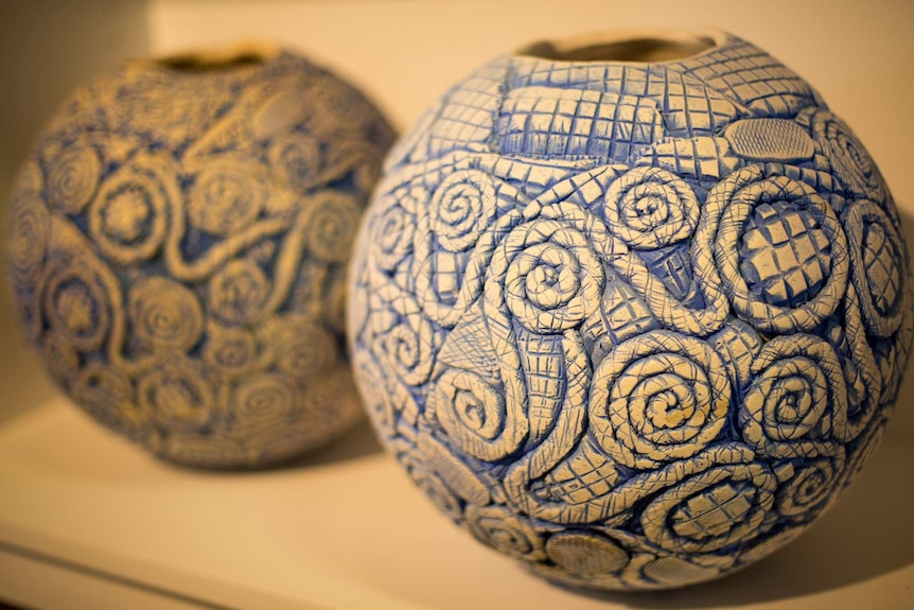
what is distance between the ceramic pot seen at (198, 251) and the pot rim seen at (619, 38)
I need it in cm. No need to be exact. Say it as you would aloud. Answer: Twenty-six centimetres.
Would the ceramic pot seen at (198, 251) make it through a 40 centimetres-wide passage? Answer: Yes.
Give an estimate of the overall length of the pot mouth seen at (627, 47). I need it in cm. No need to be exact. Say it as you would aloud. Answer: Eleven centimetres.
